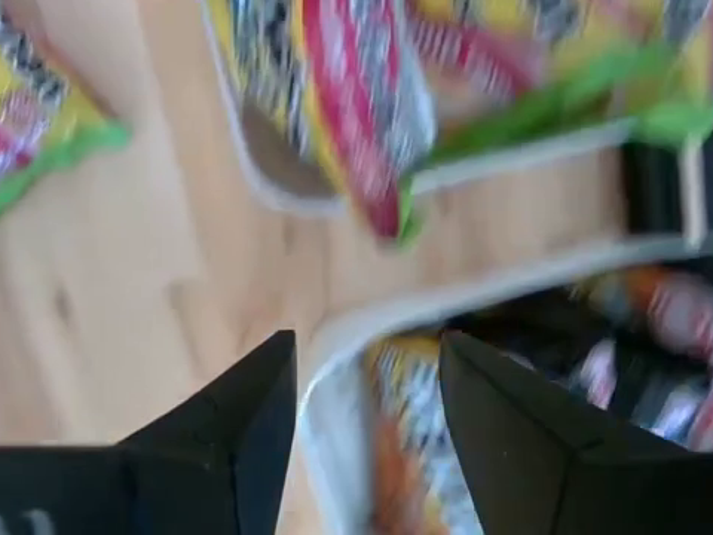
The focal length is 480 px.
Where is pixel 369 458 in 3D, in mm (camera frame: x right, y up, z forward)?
(6, -104, 264)

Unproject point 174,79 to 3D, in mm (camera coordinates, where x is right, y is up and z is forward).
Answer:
(-87, 90, 225)

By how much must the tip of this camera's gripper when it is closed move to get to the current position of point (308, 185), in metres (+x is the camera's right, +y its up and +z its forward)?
(-0.020, 0.047, 0.055)

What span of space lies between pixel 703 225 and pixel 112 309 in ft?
0.978

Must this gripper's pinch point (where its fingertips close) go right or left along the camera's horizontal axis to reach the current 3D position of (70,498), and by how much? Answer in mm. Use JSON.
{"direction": "left", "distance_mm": 25}

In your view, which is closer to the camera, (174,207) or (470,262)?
(174,207)

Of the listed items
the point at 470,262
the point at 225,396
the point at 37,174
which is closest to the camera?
the point at 225,396

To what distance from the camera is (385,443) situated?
215 millimetres

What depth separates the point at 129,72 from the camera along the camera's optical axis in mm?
221

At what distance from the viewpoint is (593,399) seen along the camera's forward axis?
16.1 centimetres

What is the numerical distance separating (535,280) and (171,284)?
0.566ft

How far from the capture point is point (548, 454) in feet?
0.218

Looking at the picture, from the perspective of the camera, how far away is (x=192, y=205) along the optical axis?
0.769ft

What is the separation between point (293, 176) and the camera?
0.162 metres

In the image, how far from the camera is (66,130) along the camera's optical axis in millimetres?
197

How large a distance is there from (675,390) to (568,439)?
0.453 ft

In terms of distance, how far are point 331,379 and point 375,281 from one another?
57 millimetres

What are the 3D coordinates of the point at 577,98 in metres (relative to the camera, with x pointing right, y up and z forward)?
(0.079, 0.060, 0.178)

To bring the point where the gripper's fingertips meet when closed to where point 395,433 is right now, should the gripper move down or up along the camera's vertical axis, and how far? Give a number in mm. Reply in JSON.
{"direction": "down", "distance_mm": 51}

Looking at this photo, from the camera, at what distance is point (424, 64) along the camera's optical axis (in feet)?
0.603

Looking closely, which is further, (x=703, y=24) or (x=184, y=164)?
(x=184, y=164)

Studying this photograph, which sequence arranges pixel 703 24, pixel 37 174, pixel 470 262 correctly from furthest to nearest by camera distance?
pixel 470 262 → pixel 37 174 → pixel 703 24

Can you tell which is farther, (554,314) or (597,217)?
(597,217)

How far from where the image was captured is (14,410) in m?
0.235

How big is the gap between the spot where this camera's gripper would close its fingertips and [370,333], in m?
0.104

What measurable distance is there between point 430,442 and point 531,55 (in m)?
0.146
